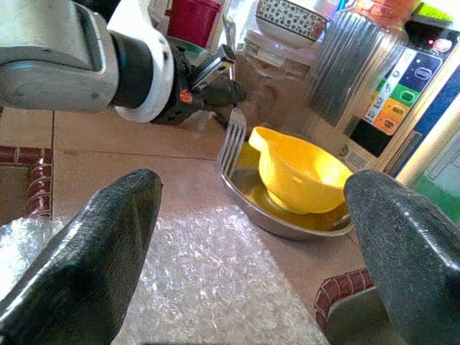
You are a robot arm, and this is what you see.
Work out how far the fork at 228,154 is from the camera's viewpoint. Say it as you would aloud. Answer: thirty-one centimetres
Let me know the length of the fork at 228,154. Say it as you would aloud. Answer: seven centimetres
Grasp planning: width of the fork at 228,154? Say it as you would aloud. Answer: two centimetres
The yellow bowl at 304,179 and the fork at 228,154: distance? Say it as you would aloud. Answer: nine centimetres
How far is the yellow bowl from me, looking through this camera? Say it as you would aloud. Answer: twenty-seven centimetres
